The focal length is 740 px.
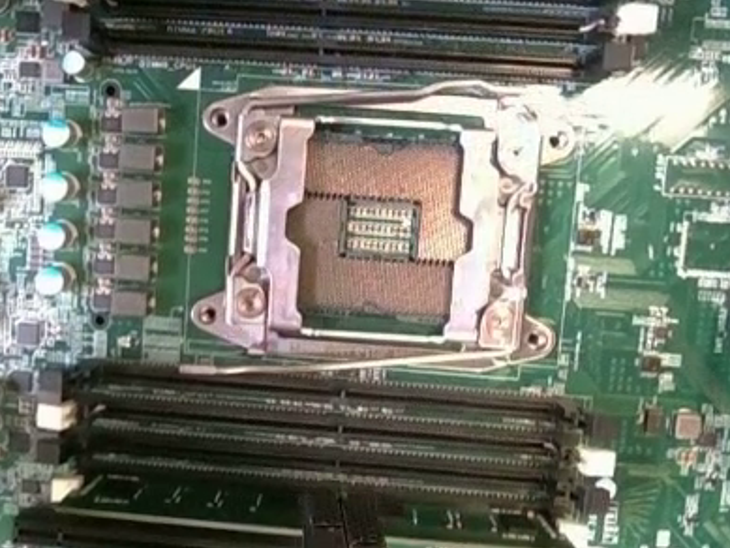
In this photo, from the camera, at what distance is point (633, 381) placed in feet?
0.709

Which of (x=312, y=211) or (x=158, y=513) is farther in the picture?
(x=312, y=211)

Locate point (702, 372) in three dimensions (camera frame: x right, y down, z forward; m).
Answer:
(0.094, 0.028, 0.217)

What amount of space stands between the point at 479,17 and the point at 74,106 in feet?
0.378

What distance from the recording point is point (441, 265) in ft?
0.691

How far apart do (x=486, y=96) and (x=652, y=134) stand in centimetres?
4.6

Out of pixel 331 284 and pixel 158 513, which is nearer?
pixel 158 513

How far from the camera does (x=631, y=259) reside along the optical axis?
21.4 cm

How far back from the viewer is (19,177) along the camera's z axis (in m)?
0.206

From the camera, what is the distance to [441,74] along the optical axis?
0.680 feet

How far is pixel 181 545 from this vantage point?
0.206 meters

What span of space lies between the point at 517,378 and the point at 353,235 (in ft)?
0.202

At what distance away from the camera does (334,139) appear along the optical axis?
206mm

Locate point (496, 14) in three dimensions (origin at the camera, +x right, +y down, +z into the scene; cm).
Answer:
(3.5, -6.9, 20.5)

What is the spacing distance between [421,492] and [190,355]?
78 mm

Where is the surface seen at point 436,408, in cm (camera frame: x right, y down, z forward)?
(2.0, 3.8, 21.1)

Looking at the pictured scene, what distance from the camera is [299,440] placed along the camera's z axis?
212mm

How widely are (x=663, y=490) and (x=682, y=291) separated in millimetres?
57

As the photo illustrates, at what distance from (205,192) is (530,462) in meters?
0.120

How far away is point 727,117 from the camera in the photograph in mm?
212
